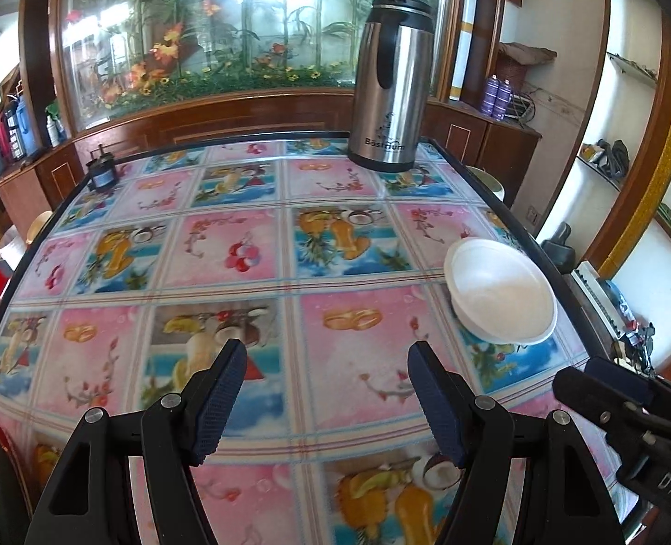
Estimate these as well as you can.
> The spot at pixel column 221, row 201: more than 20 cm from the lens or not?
Yep
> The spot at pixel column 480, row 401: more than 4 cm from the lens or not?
Yep
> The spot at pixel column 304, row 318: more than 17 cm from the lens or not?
Yep
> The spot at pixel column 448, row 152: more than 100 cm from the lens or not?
Nope
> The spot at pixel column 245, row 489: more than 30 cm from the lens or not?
Nope
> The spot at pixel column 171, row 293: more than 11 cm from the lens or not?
Yep
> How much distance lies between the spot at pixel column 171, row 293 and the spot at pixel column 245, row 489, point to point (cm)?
20 cm
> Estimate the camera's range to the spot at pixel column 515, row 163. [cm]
125 cm
